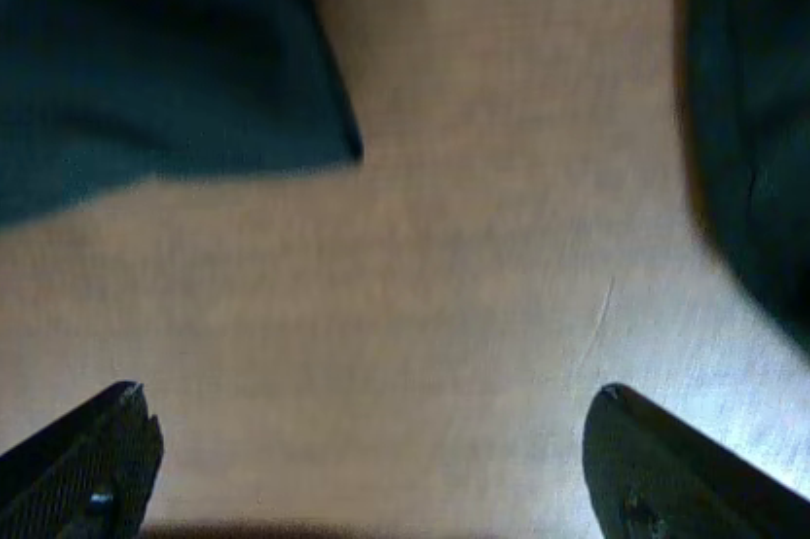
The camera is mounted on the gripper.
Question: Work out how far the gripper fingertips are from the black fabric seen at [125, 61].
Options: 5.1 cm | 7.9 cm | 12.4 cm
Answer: 12.4 cm

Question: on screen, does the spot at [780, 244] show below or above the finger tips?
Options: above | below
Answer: above

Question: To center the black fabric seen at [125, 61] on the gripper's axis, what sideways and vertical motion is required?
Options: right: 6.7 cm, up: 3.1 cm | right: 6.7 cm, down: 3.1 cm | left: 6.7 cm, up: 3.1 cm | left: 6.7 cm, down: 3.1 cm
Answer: left: 6.7 cm, up: 3.1 cm

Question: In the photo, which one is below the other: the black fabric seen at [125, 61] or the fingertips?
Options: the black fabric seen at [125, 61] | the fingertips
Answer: the fingertips

